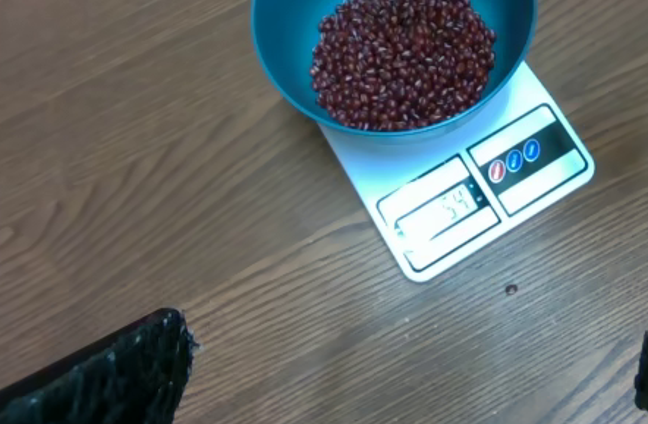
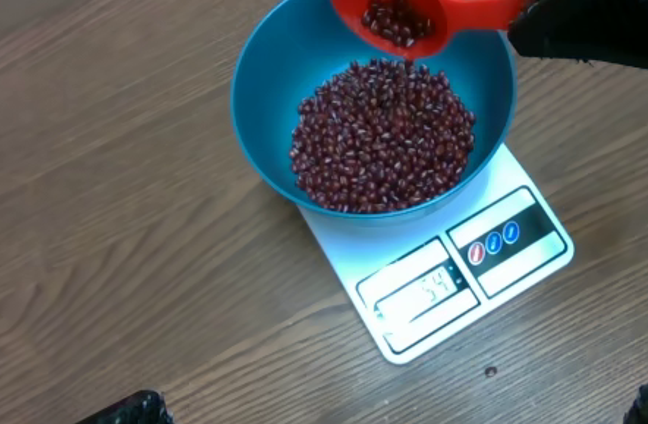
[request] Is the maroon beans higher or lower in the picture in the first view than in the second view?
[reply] higher
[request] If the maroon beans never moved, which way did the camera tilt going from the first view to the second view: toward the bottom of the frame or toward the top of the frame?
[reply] toward the top of the frame
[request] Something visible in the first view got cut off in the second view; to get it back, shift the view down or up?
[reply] down
